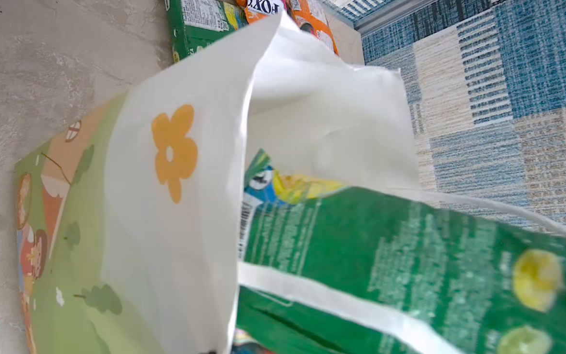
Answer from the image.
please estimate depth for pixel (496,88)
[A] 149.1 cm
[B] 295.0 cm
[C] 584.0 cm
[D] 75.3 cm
D
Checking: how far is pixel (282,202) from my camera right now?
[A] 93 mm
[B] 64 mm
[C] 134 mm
C
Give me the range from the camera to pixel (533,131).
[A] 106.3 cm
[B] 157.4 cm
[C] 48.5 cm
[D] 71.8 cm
D
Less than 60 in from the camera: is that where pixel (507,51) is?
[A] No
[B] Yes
B
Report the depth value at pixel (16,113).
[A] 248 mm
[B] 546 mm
A
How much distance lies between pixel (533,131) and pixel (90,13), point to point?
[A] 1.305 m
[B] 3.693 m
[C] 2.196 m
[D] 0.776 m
D
